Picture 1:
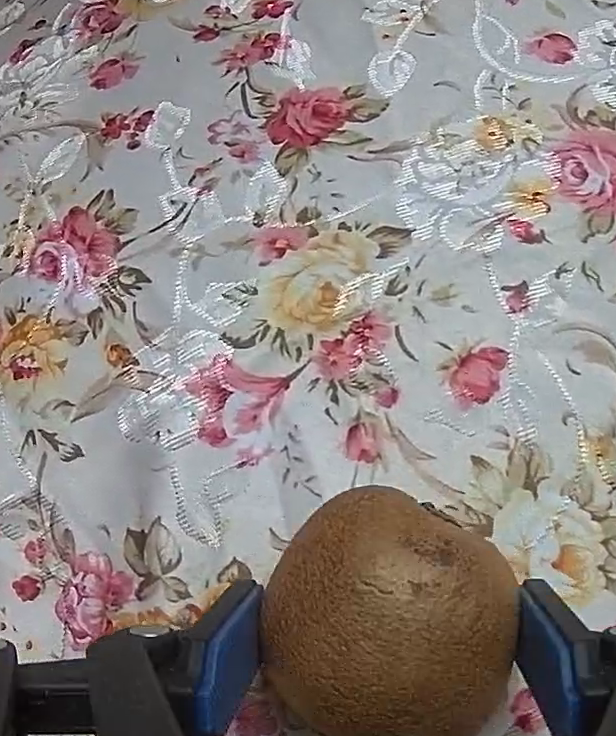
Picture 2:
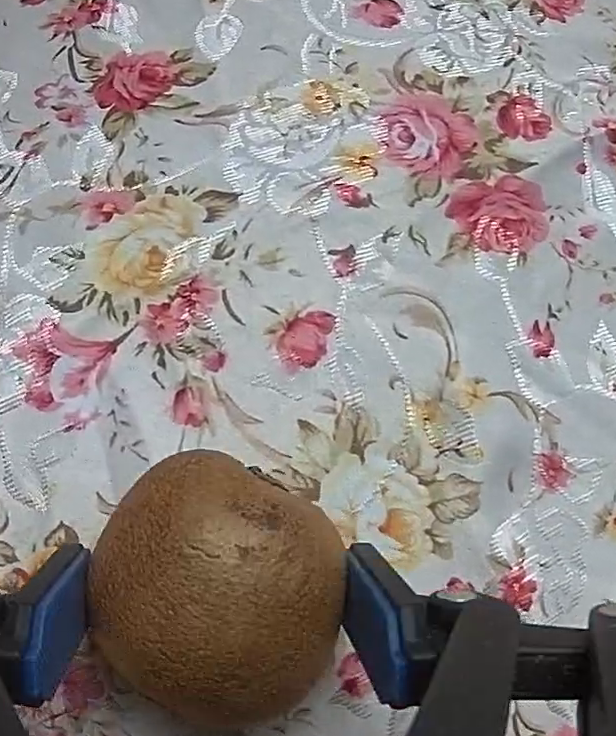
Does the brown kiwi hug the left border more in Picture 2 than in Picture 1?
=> Yes
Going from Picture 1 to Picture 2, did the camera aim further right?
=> Yes
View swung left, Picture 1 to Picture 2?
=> No
